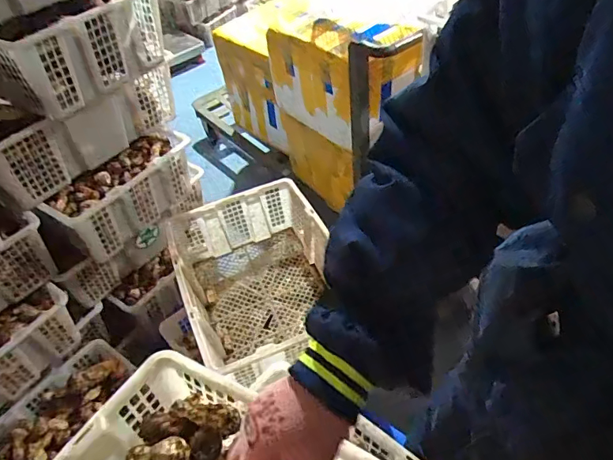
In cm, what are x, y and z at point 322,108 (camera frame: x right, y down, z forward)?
(5.4, -39.7, 149.9)

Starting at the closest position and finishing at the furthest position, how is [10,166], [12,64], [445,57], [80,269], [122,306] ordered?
[445,57], [12,64], [10,166], [80,269], [122,306]

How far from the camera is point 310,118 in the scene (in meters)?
1.54

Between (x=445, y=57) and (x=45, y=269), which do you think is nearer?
(x=445, y=57)

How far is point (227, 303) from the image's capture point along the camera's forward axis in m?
1.16

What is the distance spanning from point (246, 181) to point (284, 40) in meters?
0.80

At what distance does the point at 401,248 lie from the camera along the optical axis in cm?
35.6

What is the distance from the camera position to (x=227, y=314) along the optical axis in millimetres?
1136

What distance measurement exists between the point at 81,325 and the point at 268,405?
0.95 m

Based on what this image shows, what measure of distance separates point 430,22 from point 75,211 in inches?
32.05

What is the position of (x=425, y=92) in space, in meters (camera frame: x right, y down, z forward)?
(0.089, -0.103, 0.342)

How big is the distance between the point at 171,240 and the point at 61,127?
329 mm

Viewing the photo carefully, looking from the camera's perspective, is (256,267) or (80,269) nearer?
(80,269)

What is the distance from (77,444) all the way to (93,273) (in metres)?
0.70

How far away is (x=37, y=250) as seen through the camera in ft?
3.12

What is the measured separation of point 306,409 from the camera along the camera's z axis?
0.34m

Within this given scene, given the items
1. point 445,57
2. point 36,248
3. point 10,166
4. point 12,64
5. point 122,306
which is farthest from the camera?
point 122,306

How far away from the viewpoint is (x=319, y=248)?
1.23 meters

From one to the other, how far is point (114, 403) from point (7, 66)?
637 millimetres

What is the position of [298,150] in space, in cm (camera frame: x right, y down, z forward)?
(-3.2, -34.8, 201.1)

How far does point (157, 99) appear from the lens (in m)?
1.08

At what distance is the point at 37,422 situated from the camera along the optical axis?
1.01 m

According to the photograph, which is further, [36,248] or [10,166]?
[36,248]
